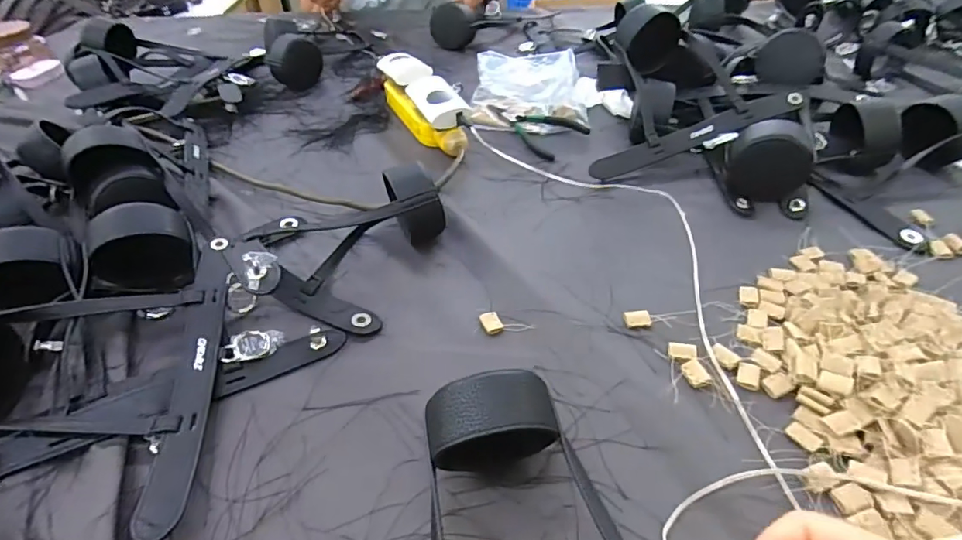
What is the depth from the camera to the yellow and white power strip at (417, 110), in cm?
67.1
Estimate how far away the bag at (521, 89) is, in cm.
67.8
